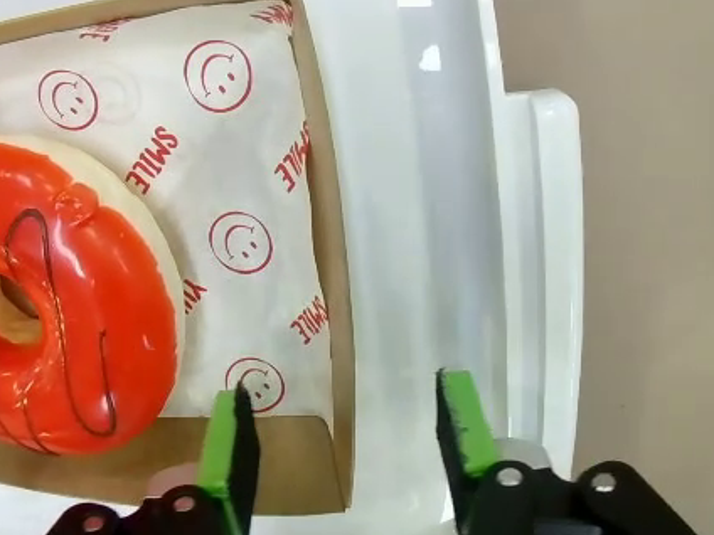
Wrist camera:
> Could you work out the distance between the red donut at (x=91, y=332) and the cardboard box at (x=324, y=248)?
Roughly 6.1 centimeters.
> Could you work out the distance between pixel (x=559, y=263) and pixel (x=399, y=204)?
Roughly 4.3 centimeters.
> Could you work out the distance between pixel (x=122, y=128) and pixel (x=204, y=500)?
Roughly 9.9 centimeters.
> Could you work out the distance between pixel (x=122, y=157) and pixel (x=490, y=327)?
Roughly 10.8 centimeters.
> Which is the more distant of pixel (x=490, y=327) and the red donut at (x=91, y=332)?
Pixel (x=490, y=327).
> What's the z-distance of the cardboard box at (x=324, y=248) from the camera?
Roughly 15.4 centimeters.
